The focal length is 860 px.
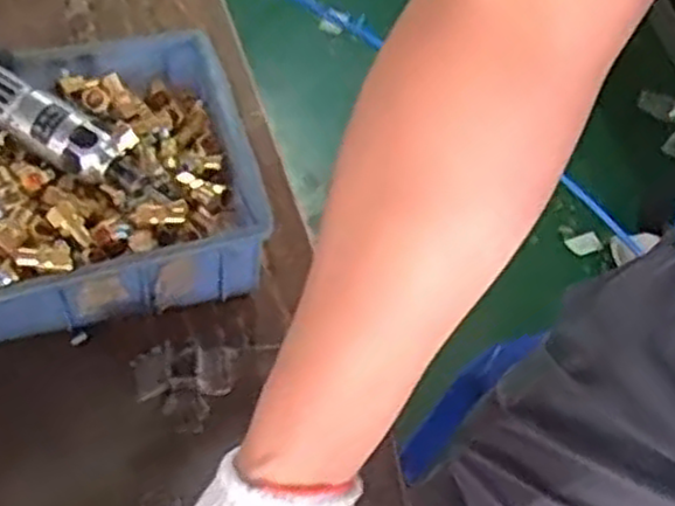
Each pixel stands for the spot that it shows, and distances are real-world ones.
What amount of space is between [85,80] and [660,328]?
45.0 centimetres

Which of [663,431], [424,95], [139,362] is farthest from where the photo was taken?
[139,362]

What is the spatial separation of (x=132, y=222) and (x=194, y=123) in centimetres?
11.7

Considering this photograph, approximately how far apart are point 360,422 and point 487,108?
6.11 inches

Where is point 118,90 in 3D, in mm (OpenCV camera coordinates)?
(-162, -119, 651)

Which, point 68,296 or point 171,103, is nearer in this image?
point 68,296

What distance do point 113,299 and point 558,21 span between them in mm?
361

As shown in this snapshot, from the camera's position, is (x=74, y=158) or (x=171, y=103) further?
(x=171, y=103)

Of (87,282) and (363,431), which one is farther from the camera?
(87,282)

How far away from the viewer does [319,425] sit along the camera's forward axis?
39.6cm

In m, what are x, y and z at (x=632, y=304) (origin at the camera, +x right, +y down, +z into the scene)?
(0.197, 0.035, 0.579)

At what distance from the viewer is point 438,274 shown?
0.393 meters

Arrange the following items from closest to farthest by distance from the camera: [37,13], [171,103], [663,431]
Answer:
[663,431]
[171,103]
[37,13]

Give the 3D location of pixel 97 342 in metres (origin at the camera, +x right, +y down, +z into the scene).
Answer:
(-0.170, 0.064, 0.605)

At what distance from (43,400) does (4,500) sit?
0.076 m

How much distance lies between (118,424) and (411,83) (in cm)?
31.2

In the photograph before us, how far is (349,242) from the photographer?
403mm

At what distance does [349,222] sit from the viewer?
1.325ft

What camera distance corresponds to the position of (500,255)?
1.341 feet

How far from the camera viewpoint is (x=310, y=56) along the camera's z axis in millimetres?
1833

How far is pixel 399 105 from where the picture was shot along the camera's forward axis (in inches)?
15.27

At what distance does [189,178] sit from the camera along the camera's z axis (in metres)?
0.607

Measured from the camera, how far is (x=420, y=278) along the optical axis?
39.1 centimetres
